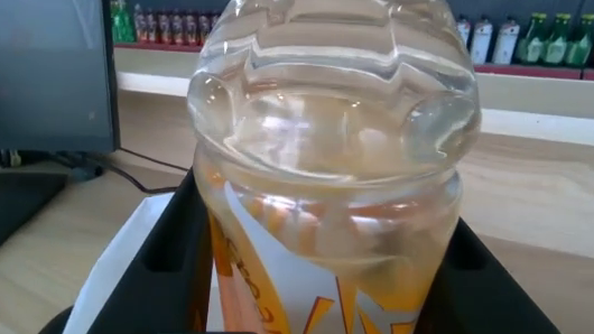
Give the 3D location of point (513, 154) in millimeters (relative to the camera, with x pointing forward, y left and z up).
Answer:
(389, -222, 13)

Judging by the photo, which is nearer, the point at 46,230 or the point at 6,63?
the point at 6,63

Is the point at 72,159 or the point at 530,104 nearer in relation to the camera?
the point at 530,104

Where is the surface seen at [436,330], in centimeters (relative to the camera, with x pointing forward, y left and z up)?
(7.9, -3.0, -3.5)

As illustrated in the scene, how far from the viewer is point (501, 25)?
1.530 meters

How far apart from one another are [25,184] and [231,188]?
535 mm

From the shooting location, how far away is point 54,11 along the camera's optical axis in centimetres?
34.3

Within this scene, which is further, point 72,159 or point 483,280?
point 72,159

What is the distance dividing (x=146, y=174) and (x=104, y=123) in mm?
175

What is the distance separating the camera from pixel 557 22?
143.3cm

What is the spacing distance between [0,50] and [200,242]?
40.1 cm

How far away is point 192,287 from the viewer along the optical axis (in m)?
0.076

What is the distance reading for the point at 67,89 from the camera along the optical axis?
358mm

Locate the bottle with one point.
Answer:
(333, 141)

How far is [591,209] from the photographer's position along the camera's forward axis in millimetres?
388

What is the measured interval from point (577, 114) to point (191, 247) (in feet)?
0.987

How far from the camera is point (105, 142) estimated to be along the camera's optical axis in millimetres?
372

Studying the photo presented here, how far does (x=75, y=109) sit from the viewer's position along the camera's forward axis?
362mm
